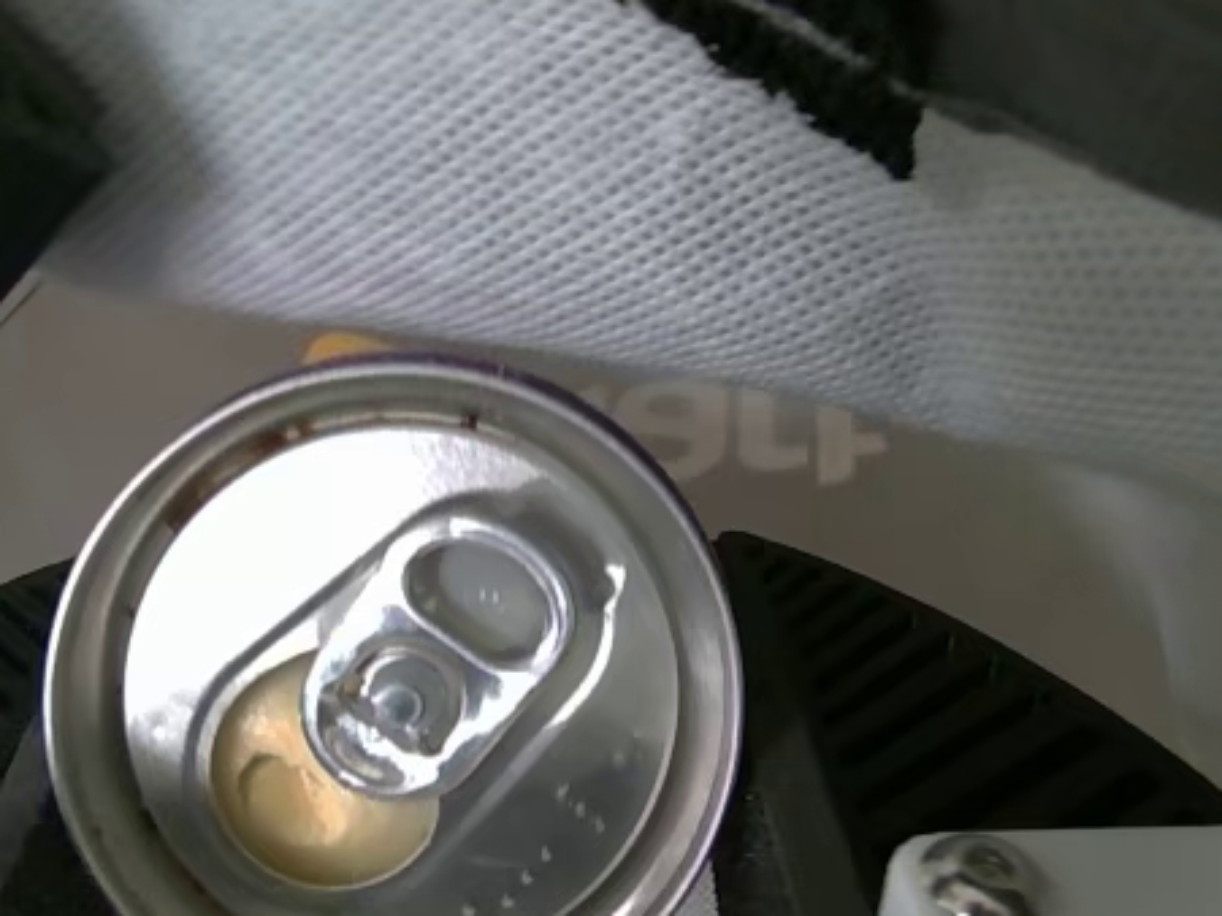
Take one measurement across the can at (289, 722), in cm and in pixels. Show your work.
Actual size ≈ 5.4 cm
Edge pixels: (51, 770), (731, 634)
Size in the image = √((731 − 51)² + (770 − 634)²) = 693 px
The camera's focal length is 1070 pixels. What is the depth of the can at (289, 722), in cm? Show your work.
Distance from the camera = focal length × actual size / size in the image = 1070 × 5.4 / 693 = 8.3 cm
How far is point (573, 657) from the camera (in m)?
0.085
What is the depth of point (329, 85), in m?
0.080
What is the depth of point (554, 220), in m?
0.083
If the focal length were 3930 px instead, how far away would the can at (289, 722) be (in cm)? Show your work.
Distance from the camera = focal length × actual size / size in the image = 3930 × 5.4 / 693 = 30.6 cm
